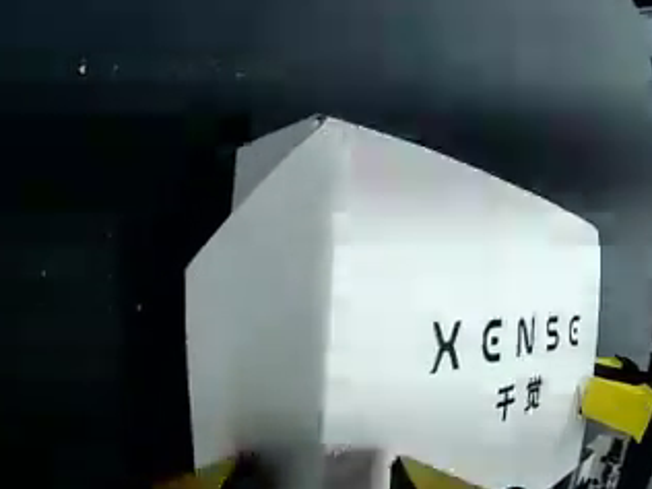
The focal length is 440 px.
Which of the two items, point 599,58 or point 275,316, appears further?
point 599,58

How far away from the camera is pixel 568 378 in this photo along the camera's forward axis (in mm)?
176

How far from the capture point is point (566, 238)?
17.4 cm

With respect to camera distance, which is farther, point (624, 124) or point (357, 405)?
point (624, 124)

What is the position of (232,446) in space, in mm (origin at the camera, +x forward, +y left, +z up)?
(105, 25, -53)

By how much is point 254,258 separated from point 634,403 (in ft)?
0.619

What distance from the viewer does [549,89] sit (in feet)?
0.862

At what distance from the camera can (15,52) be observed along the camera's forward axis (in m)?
0.089

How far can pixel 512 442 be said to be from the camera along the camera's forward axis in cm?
14.4

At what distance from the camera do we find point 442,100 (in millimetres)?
189

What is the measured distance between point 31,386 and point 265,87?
4.50 inches

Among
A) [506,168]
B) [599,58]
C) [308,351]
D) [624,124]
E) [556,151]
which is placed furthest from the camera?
[624,124]

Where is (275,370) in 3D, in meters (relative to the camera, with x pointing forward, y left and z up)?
(0.098, 0.012, -0.029)

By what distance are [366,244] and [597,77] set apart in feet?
1.253

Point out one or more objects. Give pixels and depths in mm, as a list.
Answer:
- box (380,353): 101 mm

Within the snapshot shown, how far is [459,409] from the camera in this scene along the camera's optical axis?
0.120m

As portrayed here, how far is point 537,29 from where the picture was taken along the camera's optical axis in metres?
0.259

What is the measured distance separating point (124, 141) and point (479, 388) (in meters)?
0.130
